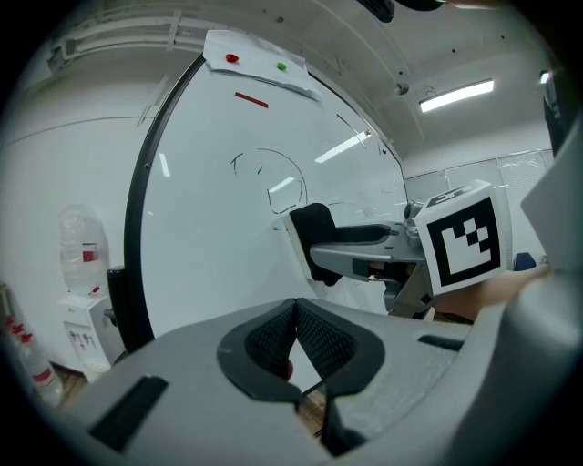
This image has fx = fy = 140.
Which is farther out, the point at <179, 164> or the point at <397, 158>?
point at <397, 158>

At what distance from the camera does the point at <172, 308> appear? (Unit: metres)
0.112

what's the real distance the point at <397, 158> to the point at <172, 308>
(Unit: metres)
3.500

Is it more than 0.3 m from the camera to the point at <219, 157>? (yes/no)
No

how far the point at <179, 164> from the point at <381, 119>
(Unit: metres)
3.026

